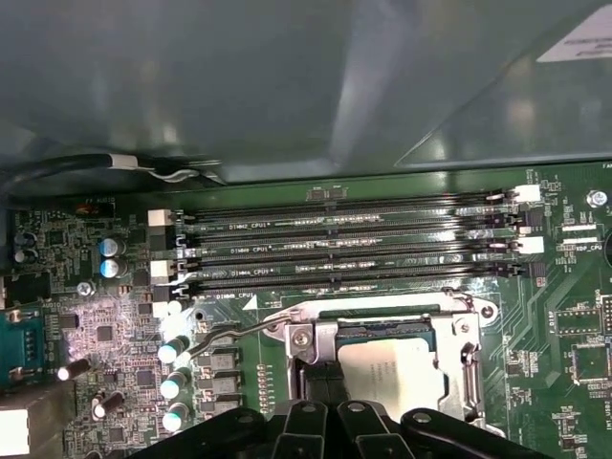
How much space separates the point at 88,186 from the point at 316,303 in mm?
105

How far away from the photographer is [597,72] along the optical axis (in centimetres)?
7.2

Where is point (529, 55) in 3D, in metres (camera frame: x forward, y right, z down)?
(0.064, 0.038, -0.030)

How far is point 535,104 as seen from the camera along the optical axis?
0.09 metres

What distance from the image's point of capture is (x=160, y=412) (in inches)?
6.55

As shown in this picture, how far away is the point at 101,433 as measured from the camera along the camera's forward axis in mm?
167

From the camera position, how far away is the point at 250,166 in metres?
0.15

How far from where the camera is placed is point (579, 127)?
11.5 centimetres

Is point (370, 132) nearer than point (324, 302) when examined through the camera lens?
Yes

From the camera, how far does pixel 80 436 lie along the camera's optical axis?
16.7 centimetres

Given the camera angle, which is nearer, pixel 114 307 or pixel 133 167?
pixel 133 167

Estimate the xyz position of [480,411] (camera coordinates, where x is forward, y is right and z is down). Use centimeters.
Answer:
(16.0, 7.5, 7.6)

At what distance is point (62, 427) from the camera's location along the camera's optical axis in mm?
161

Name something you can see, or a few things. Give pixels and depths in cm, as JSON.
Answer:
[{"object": "capacitors", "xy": [173, 382], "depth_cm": 15.8}]

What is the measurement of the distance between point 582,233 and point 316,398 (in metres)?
0.14

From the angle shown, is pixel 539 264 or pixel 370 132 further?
pixel 539 264

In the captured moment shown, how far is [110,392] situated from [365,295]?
0.12m

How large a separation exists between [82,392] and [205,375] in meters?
0.06
